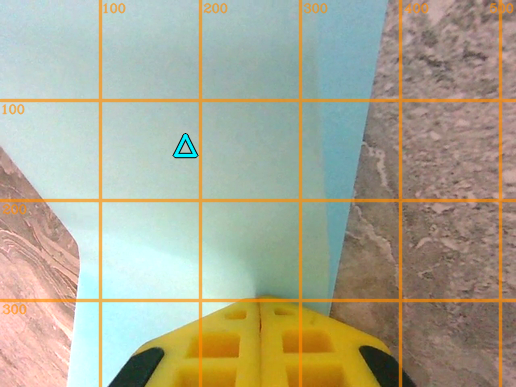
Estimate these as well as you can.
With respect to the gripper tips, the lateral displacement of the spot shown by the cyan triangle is 21 millimeters to the left.
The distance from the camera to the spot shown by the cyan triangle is 86 millimeters.
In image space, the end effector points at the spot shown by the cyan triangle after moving up.
